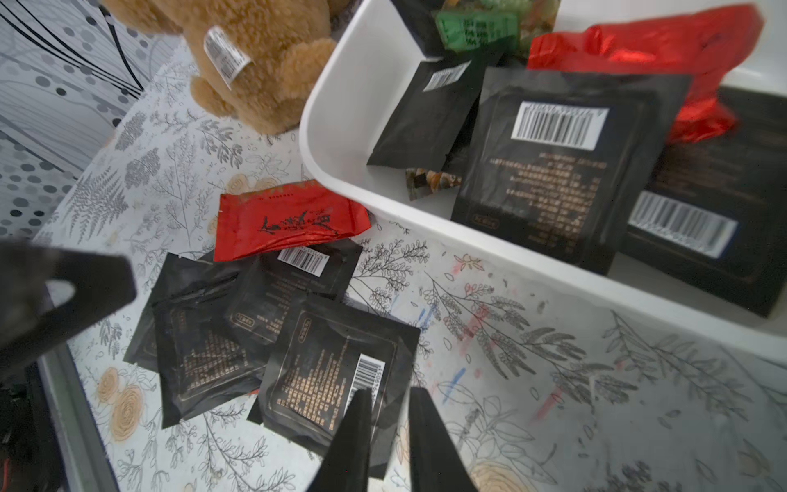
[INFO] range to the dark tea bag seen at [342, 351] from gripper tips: 0.083 metres.
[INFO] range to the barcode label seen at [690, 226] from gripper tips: 0.139 metres.
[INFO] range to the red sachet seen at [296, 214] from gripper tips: 0.144 metres.
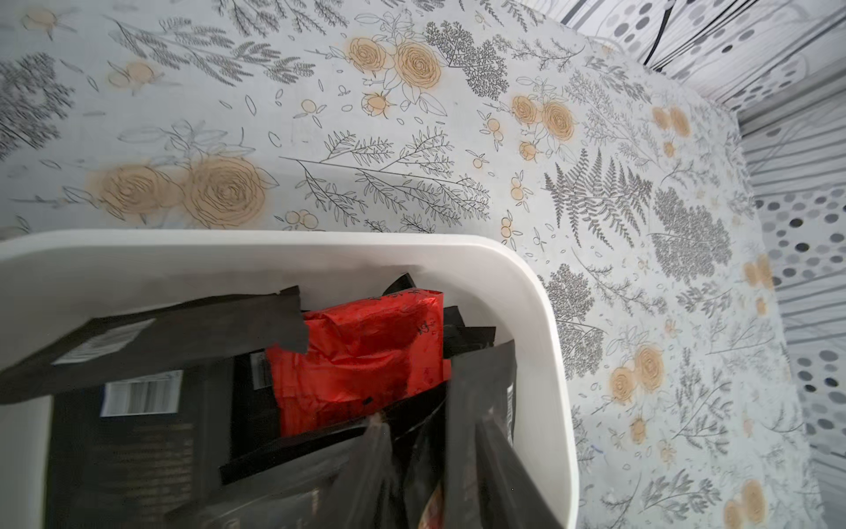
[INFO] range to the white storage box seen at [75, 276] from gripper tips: 0.136 metres.
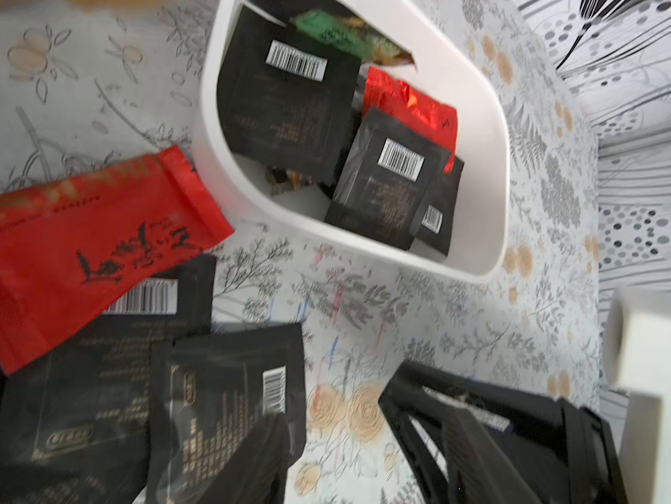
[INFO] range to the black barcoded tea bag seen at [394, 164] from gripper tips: 0.172 metres.
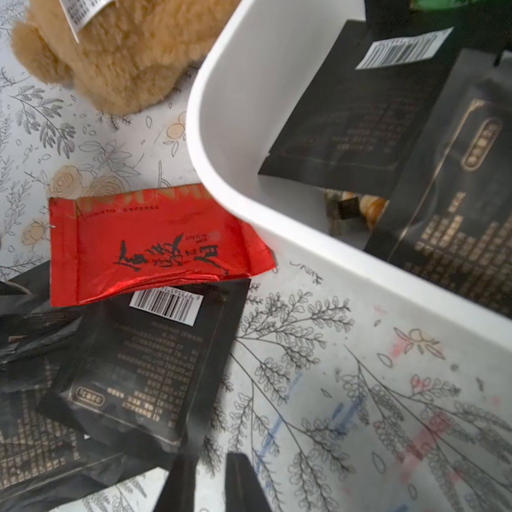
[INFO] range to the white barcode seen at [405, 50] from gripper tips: 0.174 metres.
